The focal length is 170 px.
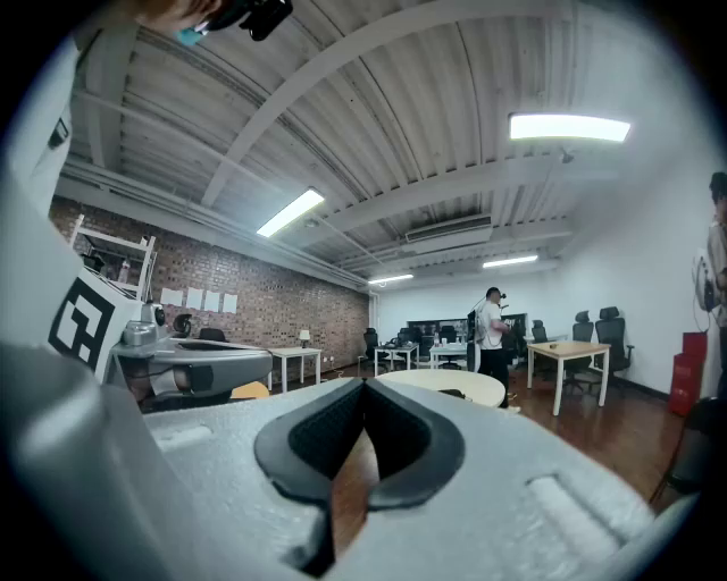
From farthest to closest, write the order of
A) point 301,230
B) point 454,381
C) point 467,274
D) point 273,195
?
point 467,274, point 301,230, point 273,195, point 454,381

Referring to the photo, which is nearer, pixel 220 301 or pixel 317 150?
pixel 317 150

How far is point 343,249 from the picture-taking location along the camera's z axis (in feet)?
12.086

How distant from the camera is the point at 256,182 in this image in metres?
1.753

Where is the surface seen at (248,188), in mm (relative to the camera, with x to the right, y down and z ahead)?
(-1590, -1363, 1832)

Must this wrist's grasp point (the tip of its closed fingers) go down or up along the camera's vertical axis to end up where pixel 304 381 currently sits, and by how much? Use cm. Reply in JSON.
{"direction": "down", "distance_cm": 180.2}

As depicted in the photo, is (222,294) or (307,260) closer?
(222,294)

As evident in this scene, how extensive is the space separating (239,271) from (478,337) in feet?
11.854

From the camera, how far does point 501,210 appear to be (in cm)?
227.9

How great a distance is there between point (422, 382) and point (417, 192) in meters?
2.096

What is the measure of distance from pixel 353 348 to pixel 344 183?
14.112ft

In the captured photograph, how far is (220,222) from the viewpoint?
75.63 inches

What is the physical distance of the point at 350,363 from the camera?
4705 millimetres

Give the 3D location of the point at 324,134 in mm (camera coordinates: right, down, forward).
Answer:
(-418, -1542, 1321)

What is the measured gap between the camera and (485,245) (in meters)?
2.866

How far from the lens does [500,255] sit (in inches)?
151.89

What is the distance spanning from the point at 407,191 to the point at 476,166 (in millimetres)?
908

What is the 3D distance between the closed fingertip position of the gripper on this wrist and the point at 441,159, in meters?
2.288

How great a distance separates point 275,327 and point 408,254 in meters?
3.009

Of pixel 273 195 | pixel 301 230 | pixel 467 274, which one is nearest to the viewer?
pixel 273 195

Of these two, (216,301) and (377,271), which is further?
(377,271)

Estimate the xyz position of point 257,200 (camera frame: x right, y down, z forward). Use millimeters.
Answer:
(-1580, -1302, 2063)

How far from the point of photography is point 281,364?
2.931 meters

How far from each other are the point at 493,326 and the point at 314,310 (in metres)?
3.388

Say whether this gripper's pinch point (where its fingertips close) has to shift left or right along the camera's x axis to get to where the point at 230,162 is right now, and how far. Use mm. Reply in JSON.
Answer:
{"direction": "left", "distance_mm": 1318}

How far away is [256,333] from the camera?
2569 millimetres

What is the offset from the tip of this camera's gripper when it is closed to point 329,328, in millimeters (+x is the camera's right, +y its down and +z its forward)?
(-911, 912, 4074)
